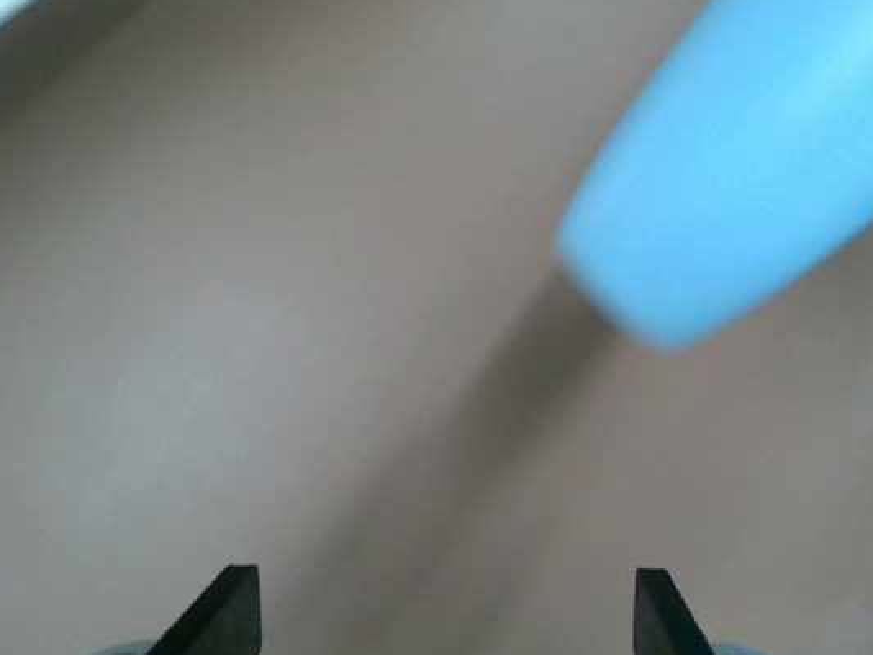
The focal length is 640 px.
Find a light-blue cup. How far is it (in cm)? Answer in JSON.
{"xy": [842, 66], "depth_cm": 22.6}
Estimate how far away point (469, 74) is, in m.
0.57
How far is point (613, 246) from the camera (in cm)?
30.0
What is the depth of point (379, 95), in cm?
54.5
